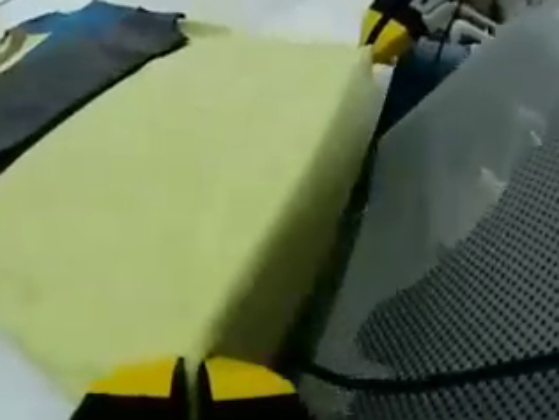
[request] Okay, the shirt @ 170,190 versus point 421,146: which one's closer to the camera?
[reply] The shirt @ 170,190.
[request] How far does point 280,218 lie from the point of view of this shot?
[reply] About 0.176 m.
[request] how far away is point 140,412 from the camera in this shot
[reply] About 0.076 m.
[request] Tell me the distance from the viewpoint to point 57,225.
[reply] About 0.166 m.
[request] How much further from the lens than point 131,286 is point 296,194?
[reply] About 0.042 m.
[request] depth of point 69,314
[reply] About 0.134 m.
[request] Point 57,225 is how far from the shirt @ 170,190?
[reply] About 0.063 m.
